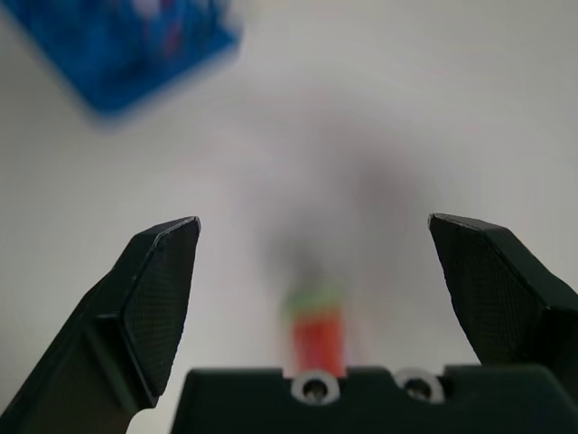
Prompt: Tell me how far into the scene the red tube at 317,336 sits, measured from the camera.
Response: 19.2 centimetres

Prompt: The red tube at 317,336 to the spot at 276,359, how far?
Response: 2.5 centimetres

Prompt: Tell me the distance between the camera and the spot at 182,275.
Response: 8.8 centimetres

